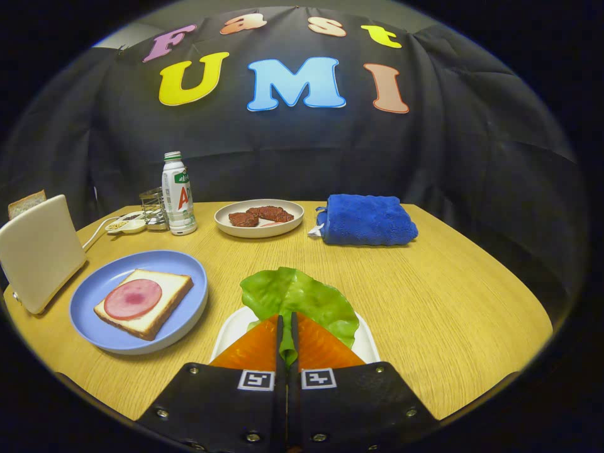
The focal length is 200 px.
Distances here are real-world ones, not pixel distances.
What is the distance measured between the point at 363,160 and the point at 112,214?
983 millimetres

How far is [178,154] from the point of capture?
1.147ft

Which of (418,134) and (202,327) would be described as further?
(418,134)

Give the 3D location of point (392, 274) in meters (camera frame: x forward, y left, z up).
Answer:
(0.270, -0.134, -0.080)

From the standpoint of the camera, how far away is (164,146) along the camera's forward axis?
59.8 cm

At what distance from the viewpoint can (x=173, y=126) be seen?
574 millimetres

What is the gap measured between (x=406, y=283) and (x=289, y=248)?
203 millimetres

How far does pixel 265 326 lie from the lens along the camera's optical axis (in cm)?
11.6

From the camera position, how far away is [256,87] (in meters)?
0.548

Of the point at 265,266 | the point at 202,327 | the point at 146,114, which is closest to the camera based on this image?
the point at 202,327

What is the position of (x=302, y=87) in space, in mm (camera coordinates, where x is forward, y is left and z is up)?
(549, -15, 566)

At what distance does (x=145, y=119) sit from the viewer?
533 mm

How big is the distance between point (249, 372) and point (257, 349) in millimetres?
29

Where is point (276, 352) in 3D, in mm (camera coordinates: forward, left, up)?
(87, 12, -76)

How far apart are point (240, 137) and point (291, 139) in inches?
7.14

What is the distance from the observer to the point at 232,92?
1.805ft

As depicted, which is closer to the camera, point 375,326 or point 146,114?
point 375,326

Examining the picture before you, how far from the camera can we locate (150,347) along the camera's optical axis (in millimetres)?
102

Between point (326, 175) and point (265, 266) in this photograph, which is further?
point (326, 175)

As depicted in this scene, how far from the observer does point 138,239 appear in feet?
1.174

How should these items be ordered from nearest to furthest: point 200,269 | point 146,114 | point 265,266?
1. point 200,269
2. point 265,266
3. point 146,114

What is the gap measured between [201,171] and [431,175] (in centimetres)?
87.4

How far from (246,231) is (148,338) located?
28.0 cm
